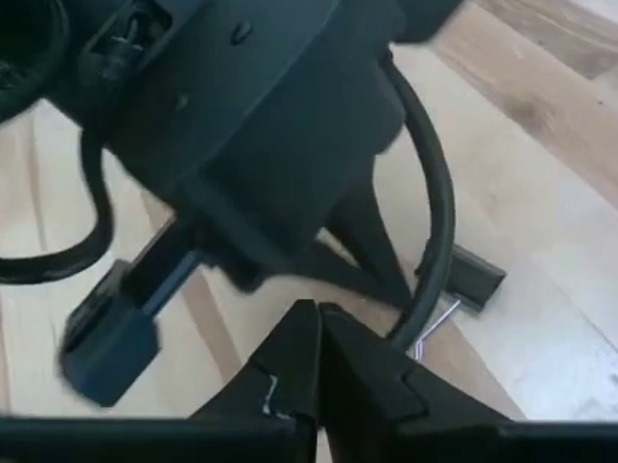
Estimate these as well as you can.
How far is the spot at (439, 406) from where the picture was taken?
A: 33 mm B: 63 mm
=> B: 63 mm
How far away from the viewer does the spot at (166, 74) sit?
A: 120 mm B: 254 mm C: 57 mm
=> A: 120 mm
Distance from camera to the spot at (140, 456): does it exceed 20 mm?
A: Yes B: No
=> A: Yes
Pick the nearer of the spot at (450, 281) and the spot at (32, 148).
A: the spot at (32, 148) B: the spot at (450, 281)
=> B: the spot at (450, 281)
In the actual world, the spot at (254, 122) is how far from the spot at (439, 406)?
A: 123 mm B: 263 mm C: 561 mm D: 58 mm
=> D: 58 mm
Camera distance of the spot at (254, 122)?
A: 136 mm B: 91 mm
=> B: 91 mm
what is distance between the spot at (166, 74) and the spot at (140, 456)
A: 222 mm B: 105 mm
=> B: 105 mm
